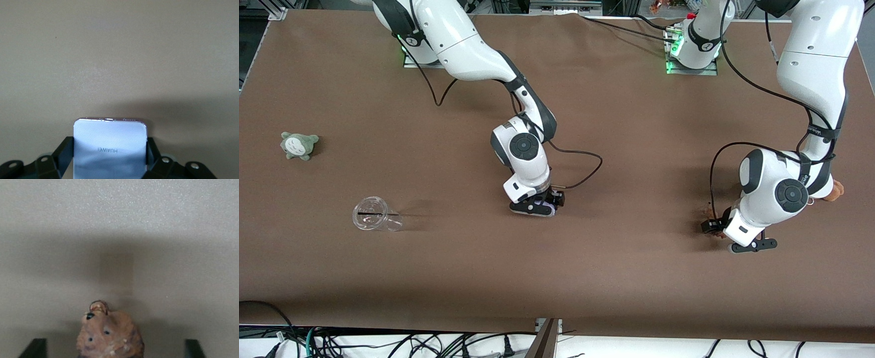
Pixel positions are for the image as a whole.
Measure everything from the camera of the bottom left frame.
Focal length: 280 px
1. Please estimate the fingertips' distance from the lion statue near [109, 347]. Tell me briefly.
The lion statue near [109, 347] is located 4.2 centimeters from the end effector's fingertips.
